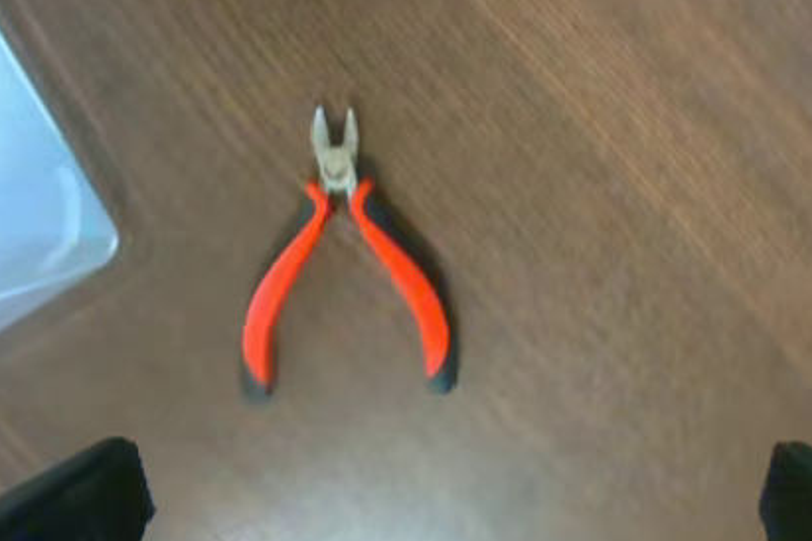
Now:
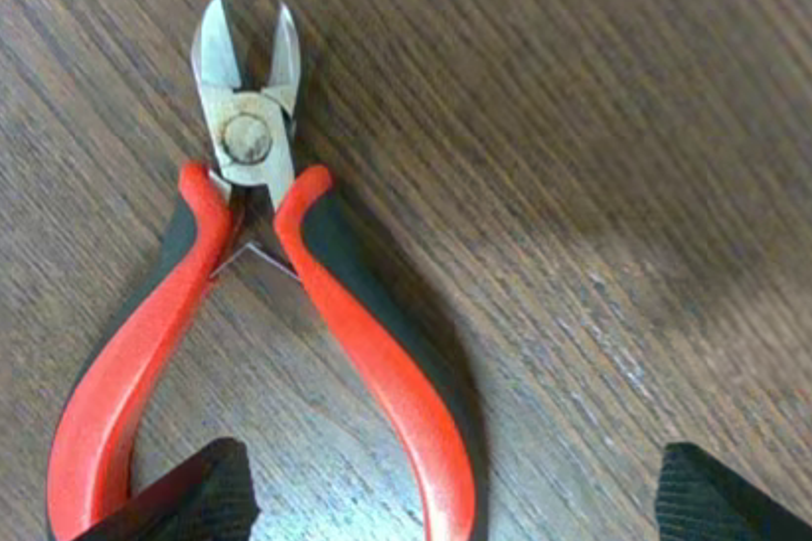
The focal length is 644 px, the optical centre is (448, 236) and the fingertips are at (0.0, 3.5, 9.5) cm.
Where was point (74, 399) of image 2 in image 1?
[258, 291]
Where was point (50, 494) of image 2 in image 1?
[244, 340]
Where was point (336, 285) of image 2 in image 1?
[379, 231]
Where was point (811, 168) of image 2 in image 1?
[599, 170]
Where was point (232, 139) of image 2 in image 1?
[329, 168]
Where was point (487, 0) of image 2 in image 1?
[440, 100]
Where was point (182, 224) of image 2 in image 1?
[306, 207]
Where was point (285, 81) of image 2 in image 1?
[351, 142]
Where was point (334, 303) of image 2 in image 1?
[378, 240]
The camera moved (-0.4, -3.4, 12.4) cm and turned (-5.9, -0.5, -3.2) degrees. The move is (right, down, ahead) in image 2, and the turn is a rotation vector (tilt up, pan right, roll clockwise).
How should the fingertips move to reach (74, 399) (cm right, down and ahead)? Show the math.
Same point in image 1: (258, 291)
Lens distortion: small
Corrected for the turn = (258, 291) rotated by (5.9, 0.5, 3.2) degrees = (264, 214)
Disparity in x = 264 - 74 = 190 px
Pixels from centre = 264 - 448 = -184 px
Depth = (focal length * move right - pixels from centre * move ahead) / disparity = (644 * (-0.4) - (-184) * 12.4) / 190 = (-257.6 - (-2281.6)) / 190 = 2024 / 190 = 10.7 cm
Right of the camera = (x - centre x) * depth / focal length = (74 - 448) * 10.7 / 644 = -6.2 cm
Down from the camera = (y - centre y) * depth / focal length = (399 - 236) * 10.7 / 644 = 2.7 cm
Offset = (right, down, depth) - fingertips = (-6.2, 2.7, 10.7) - (0.0, 3.5, 9.5) = (-6.2, -0.8, 1.2) cm
Between the fingers? no
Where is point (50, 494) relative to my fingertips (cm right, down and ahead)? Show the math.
Same point in image 1: (244, 340)
Lens distortion: small
Corrected for the turn = (244, 340) rotated by (5.9, 0.5, 3.2) degrees = (249, 261)
Disparity in y = 261 - 494 = -233 px
Pixels from centre = 261 - 236 = 25 px
Depth = (focal length * move down - pixels from centre * move ahead) / disparity = (644 * (-3.4) - 25 * 12.4) / (-233) = (-2189.6 - 310) / (-233) = -2499.6 / (-233) = 10.7 cm
Right of the camera = (x - centre x) * depth / focal length = (50 - 448) * 10.7 / 644 = -6.6 cm
Down from the camera = (y - centre y) * depth / focal length = (494 - 236) * 10.7 / 644 = 4.3 cm
Offset = (right, down, depth) - fingertips = (-6.6, 4.3, 10.7) - (0.0, 3.5, 9.5) = (-6.6, 0.8, 1.2) cm
Between the fingers? no
